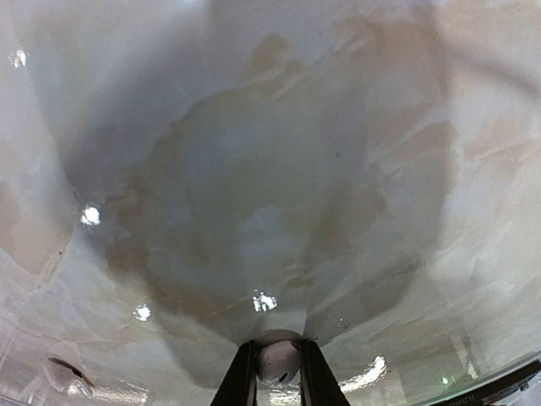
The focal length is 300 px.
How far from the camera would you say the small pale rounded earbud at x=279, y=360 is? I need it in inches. 3.5 in
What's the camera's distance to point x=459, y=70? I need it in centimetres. 4.6 cm
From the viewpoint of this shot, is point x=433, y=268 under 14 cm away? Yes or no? yes
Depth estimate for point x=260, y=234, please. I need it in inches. 2.6 in
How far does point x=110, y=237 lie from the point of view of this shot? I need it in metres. 0.064 m
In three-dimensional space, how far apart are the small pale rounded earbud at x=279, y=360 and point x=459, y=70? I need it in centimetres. 9.4 cm
